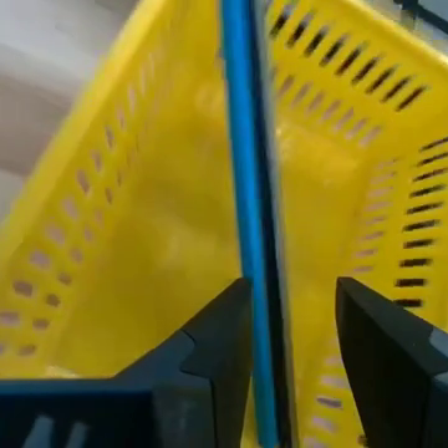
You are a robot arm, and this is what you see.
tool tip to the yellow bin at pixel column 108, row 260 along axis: 3cm
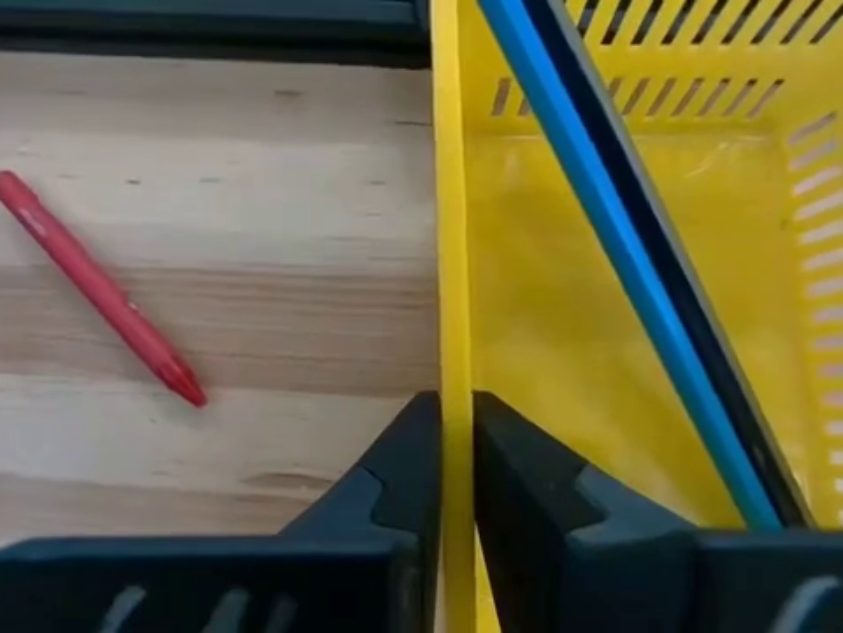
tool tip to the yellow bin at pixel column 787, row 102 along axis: 6cm
